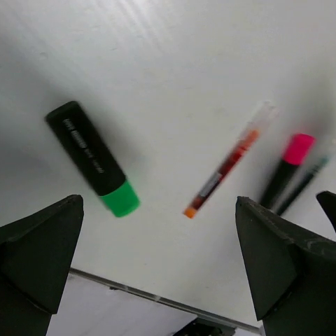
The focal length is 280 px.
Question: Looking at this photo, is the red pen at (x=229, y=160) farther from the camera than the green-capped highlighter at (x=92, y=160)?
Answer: Yes

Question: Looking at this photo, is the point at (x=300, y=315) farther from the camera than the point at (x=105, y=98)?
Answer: No

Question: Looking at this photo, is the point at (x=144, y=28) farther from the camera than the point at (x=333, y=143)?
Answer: No

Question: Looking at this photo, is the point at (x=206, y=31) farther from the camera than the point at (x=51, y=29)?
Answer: Yes

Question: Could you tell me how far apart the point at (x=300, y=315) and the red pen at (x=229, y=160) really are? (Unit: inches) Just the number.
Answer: 8.2

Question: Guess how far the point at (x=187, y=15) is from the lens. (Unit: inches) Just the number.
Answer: 7.2

